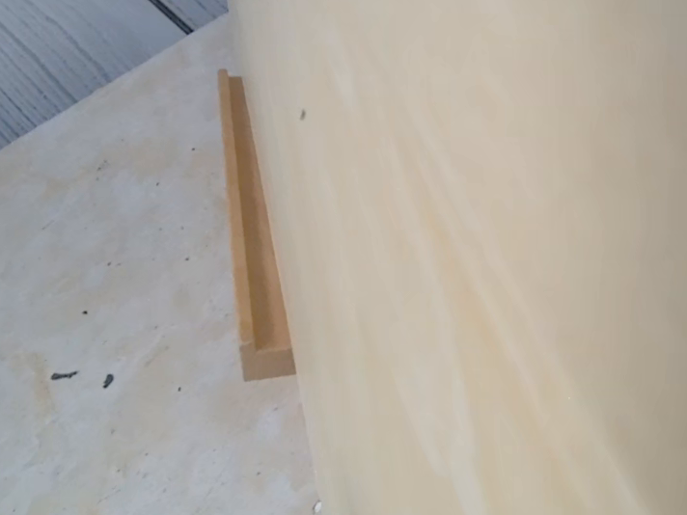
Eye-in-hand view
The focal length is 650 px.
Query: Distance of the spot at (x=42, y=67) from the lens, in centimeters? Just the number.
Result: 59.9
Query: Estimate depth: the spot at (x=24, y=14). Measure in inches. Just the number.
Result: 22.8
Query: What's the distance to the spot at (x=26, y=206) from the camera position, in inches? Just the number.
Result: 19.1
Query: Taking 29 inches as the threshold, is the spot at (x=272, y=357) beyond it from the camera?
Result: No
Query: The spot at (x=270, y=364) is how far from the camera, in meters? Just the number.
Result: 0.302
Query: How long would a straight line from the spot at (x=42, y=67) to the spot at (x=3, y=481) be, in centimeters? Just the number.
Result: 37.5
